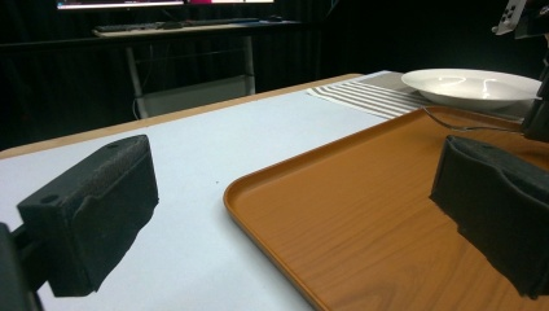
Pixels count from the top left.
Q1. Point (216,223) — depth, in centimetres? Round it.
A1. 23

Q2. Tell me how far into the scene point (392,57) sits, measured from the camera. Measure in centimetres. Round it.
A2. 116

Q3. Along the viewing direction, how far away is point (249,60), in centimetres? Round it.
A3. 159

Q4. Point (519,144) is how far from the camera, in centimetres? Round it.
A4. 33

